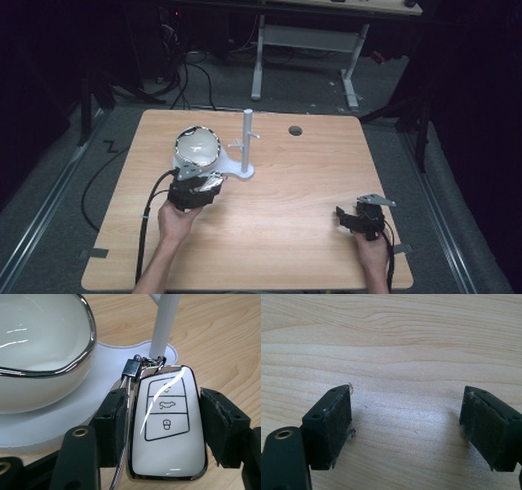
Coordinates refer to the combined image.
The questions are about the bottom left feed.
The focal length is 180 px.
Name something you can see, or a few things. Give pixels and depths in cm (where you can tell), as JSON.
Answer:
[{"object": "white car key fob", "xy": [169, 424]}, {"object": "chrome-rimmed white bowl", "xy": [26, 355], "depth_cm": 20.4}]

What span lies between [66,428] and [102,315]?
0.693 ft

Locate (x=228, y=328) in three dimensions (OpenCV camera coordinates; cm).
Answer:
(17.9, -11.7, 30.6)

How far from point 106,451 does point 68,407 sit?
0.122 meters

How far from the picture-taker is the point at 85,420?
179mm

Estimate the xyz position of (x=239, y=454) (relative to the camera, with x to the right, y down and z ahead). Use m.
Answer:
(0.046, 0.026, 0.070)

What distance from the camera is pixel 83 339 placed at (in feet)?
0.628

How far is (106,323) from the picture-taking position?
29.3 cm

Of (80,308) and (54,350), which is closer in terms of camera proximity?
(80,308)

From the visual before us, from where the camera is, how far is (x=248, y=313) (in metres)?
0.340

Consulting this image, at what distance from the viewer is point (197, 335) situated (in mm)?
287

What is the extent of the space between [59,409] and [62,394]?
35 millimetres

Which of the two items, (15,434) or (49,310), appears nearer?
(15,434)

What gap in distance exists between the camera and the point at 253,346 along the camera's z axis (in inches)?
10.90

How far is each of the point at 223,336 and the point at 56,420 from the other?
11.23 inches

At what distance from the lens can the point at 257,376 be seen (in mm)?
240

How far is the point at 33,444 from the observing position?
0.541 ft

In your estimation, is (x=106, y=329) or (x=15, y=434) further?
(x=106, y=329)
